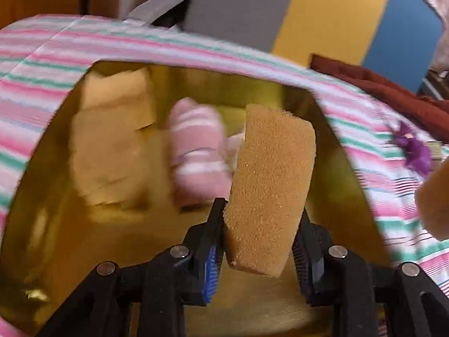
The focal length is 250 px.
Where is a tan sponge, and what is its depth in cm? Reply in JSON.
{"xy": [273, 175], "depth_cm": 9.1}
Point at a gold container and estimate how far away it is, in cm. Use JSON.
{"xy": [257, 319], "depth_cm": 14.8}
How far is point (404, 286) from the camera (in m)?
0.054
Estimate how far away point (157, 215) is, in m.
0.186
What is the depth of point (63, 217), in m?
0.149
